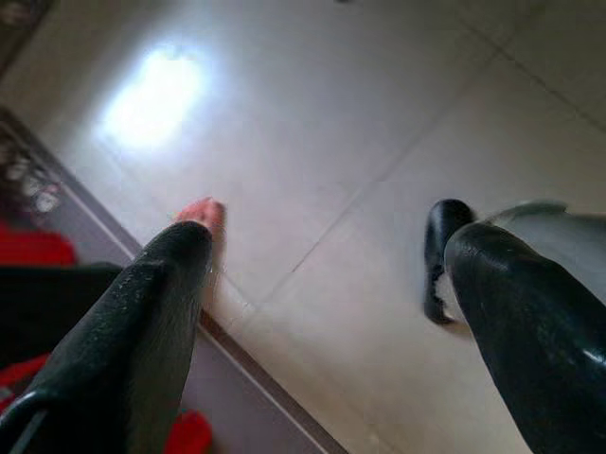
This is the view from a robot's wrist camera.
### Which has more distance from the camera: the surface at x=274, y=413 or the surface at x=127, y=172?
the surface at x=127, y=172

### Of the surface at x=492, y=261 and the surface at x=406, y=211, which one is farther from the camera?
the surface at x=406, y=211

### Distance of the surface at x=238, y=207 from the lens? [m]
0.692 meters

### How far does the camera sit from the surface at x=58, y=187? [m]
0.748 meters

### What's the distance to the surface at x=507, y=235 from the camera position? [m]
0.089 meters

